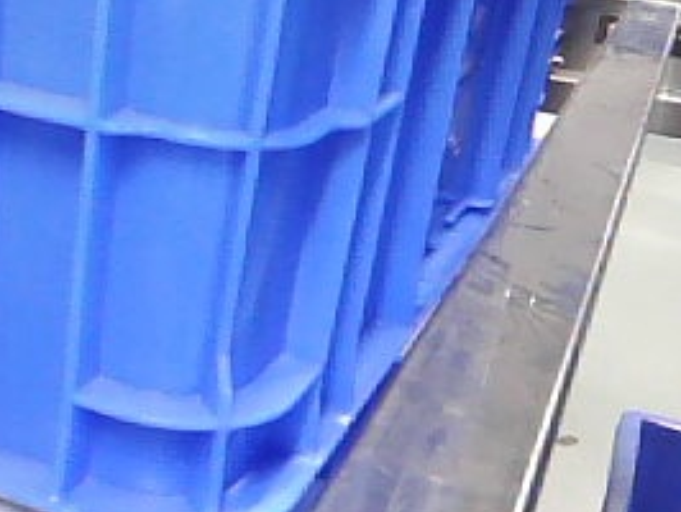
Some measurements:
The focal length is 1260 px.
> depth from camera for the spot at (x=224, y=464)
Around 24.9 cm.
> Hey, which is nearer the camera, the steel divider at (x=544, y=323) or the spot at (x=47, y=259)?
The spot at (x=47, y=259).
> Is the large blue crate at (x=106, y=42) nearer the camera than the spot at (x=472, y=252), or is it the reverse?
The large blue crate at (x=106, y=42).
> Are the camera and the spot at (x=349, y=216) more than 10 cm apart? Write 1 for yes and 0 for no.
1
